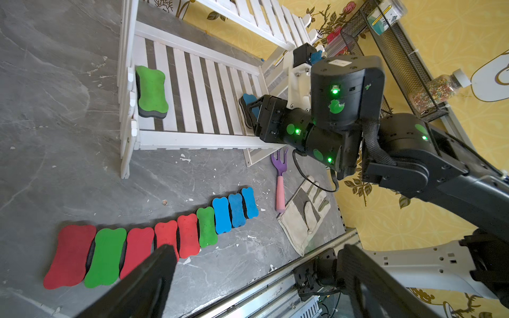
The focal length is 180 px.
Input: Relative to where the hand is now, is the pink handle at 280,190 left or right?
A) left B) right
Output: B
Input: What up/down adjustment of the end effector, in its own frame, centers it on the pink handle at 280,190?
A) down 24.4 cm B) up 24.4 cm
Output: A
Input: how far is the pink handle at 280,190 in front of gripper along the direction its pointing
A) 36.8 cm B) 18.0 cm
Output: A
